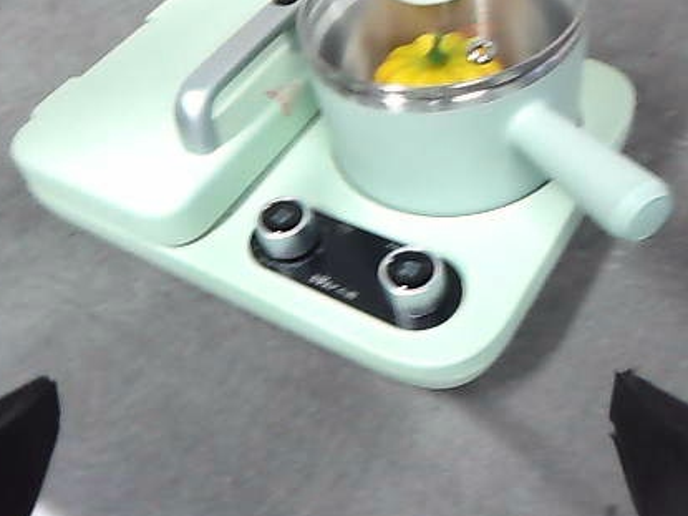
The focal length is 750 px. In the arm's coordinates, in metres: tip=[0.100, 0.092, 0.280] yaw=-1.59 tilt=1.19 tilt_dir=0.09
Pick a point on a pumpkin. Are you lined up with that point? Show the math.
Pumpkin: pixel (431, 62)
Spot straight below the gripper: below the image
Error right in the image ≈ 0.023 m
Error up in the image ≈ 0.302 m
Image right, in the arm's axes = (cos(yaw), sin(yaw)) = (cos(-1.59), sin(-1.59)) = (-0.019, -1.000)
Image up, in the arm's axes = (-sin(yaw), cos(yaw)) = (1.000, -0.019)
Move = error right * image right + error up * image up = 0.023 * (-0.019, -1.000) + 0.302 * (1.000, -0.019) = (0.302, -0.029) m
Goal = tip + move = (0.100, 0.092) + (0.302, -0.029) = (0.402, 0.063) m
Distance to move = sqrt(0.302^2 + (-0.029)^2) = 0.303 m
Lined up (within 0.02 m)? 0.303 >= 0.02, so no
